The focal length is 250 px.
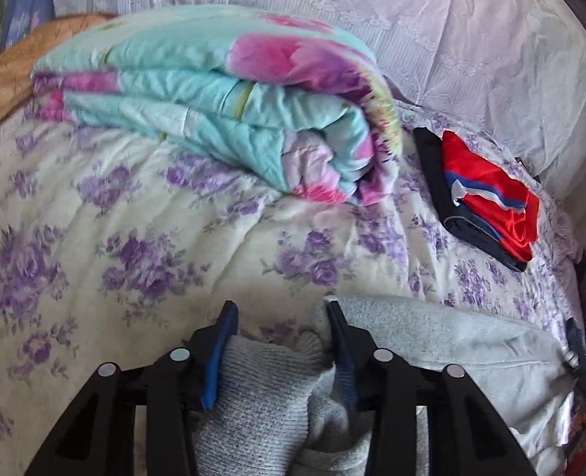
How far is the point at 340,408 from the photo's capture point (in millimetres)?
103

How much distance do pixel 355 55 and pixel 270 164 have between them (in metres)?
0.160

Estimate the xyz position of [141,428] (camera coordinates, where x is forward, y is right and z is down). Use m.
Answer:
(0.073, -0.069, 0.088)

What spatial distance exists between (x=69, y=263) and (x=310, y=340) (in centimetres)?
14.4

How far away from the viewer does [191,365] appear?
0.070 m

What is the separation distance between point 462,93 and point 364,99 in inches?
19.73

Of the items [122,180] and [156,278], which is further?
[122,180]

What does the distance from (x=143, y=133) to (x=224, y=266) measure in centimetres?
14.8

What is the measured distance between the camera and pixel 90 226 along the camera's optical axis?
4.70 inches

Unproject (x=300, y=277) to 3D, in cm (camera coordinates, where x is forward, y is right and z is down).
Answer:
(15.0, 0.5, 2.4)

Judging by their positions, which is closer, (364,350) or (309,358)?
(364,350)

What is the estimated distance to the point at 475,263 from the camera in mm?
263

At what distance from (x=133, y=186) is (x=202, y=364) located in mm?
137

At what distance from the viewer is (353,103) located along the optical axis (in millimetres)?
155

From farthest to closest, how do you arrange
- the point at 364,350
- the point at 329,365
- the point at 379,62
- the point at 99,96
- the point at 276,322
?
1. the point at 379,62
2. the point at 99,96
3. the point at 276,322
4. the point at 329,365
5. the point at 364,350

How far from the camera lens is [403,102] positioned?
1.556 feet

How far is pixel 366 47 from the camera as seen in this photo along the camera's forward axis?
371 mm

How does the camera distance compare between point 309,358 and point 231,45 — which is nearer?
point 309,358

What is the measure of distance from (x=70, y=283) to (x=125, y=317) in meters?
0.043

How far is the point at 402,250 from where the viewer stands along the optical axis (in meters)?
0.208

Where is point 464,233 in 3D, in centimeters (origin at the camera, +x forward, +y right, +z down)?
(28.2, 23.4, -0.8)

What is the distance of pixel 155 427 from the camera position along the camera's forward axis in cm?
4.1

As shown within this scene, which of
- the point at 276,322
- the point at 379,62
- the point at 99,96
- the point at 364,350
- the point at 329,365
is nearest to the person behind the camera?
the point at 364,350
